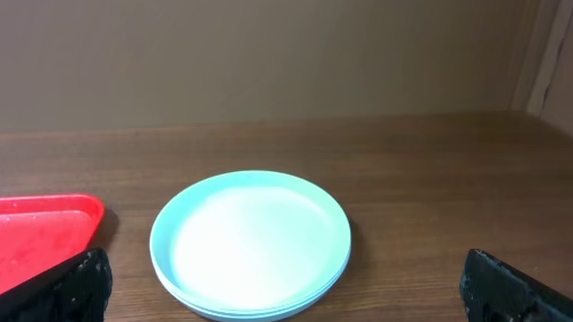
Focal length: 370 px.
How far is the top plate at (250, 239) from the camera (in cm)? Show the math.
Actual size ≈ 18.0 cm
Opposite edges: (150, 242), (350, 242)
Size in the image = 350 − 150 = 200 px
Distance from the camera = focal length × actual size ÷ size in the image = 370 × 18.0 ÷ 200 = 33.3 cm
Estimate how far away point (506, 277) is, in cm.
7.7
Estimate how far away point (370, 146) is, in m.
0.542
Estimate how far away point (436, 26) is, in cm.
58.3
